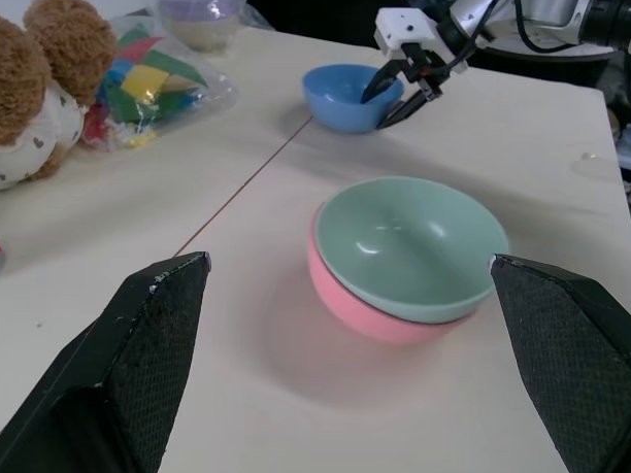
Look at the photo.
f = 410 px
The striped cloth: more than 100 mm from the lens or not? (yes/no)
No striped cloth in view
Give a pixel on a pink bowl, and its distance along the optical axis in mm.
column 362, row 313, 247 mm
